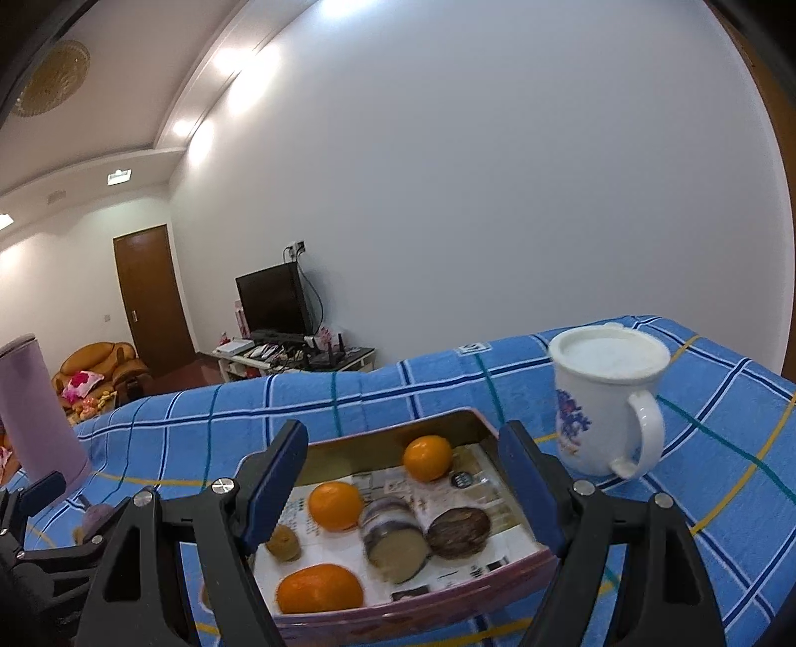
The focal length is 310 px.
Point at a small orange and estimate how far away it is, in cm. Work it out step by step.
Position in the image: (429, 455)
Opposite edges: (407, 471), (450, 444)
Size in the image = √((450 − 407)² + (471 − 444)²) = 51 px
Real size ≈ 4.0 cm
Distance = focal length × real size ÷ size in the image = 310 × 4.0 ÷ 51 = 24.3 cm
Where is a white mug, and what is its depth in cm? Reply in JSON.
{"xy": [609, 367], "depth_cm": 17.2}
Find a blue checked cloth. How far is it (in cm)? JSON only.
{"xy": [175, 441], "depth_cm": 28.2}
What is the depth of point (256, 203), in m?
1.887
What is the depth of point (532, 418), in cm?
26.8
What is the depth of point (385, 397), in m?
0.294
